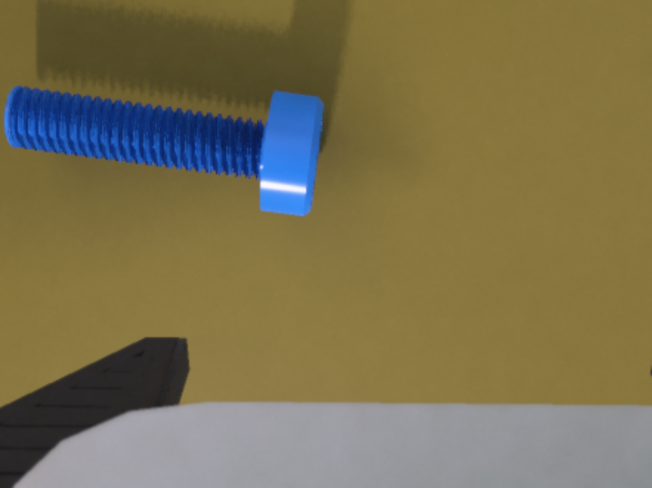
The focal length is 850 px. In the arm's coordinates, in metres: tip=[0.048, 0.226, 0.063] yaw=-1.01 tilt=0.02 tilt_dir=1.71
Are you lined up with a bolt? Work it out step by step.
Bolt: pixel (179, 138)
Where the gripper would land: (406, 224)
Gap right in the image: about -0.037 m
Gap up in the image: about 0.018 m
Image right, in the arm's axes = (cos(yaw), sin(yaw)) = (cos(-1.01), sin(-1.01)) = (0.532, -0.847)
Image up, in the arm's axes = (-sin(yaw), cos(yaw)) = (0.847, 0.532)
Move = gap right * image right + gap up * image up = -0.037 * (0.532, -0.847) + 0.018 * (0.847, 0.532) = (-0.004, 0.041) m
New position = tip + move = (0.048, 0.226) + (-0.004, 0.041) = (0.044, 0.267) m
Distance to move = sqrt((-0.004)^2 + 0.041^2) = 0.041 m
Lined up (within 0.02 m)? 0.041 >= 0.02, so no
